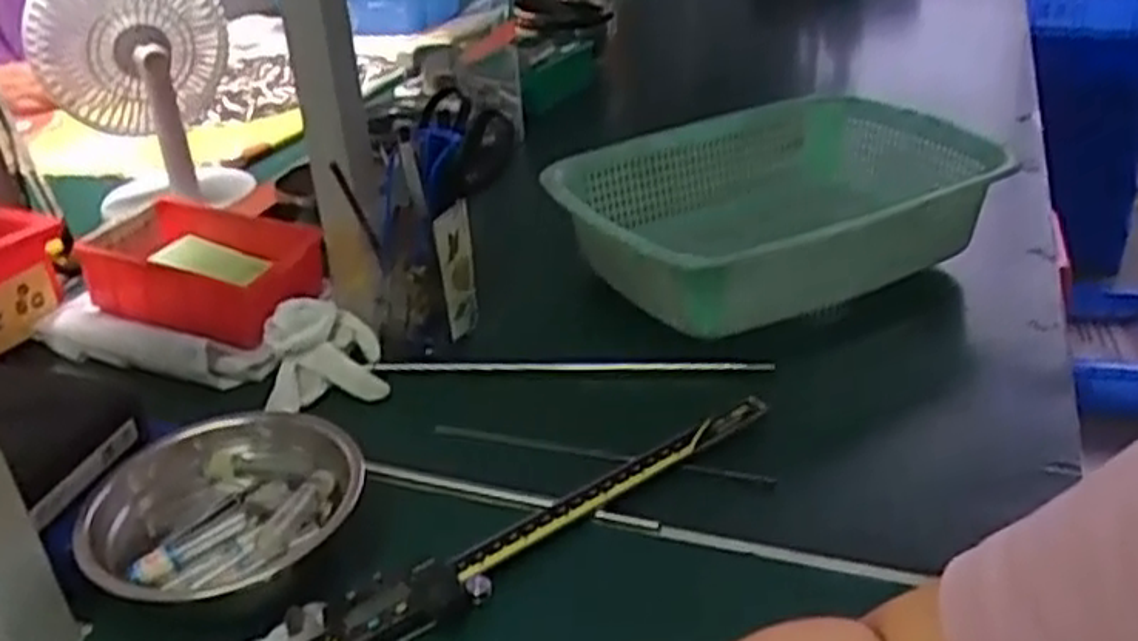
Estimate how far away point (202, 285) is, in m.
0.687
